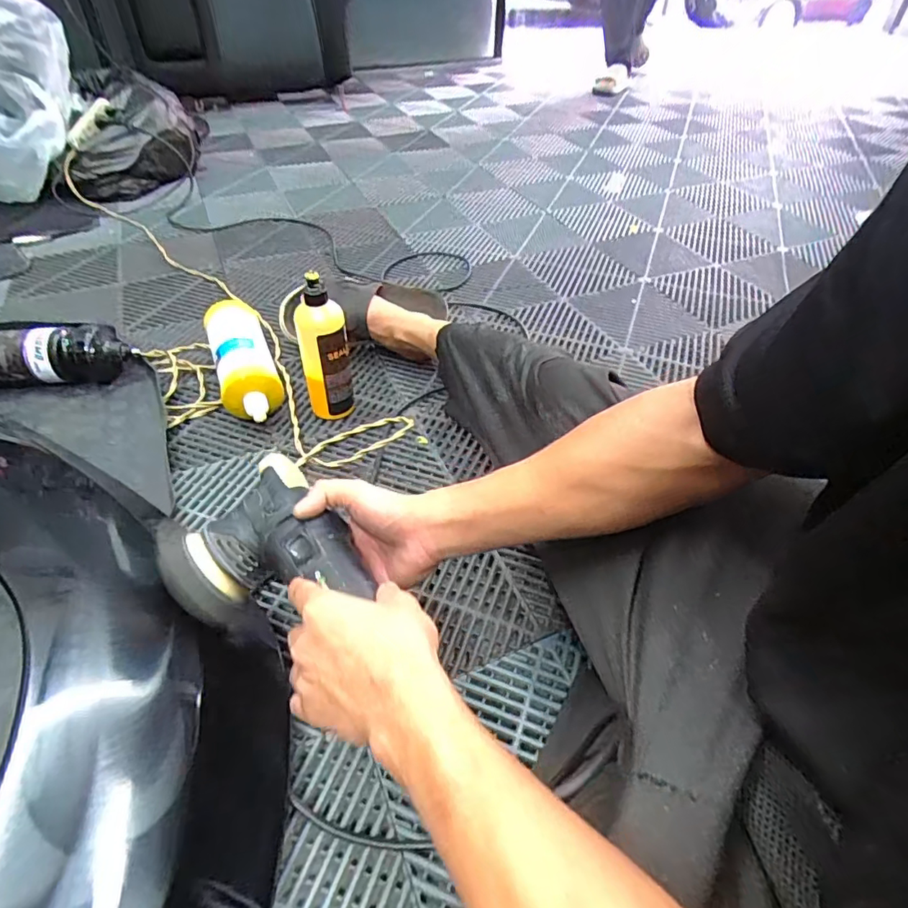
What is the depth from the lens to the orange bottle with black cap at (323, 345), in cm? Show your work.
Edges: (310, 272), (339, 419)
Actual size across the line of sight ≈ 20.5 cm
Size in the image = sqrt((339 - 310)^2 + (419 - 272)^2) = 150 px
Focal length ≈ 540 px
Depth = focal length * actual size / size in the image = 540 * 20.5 / 150 = 73.8 cm
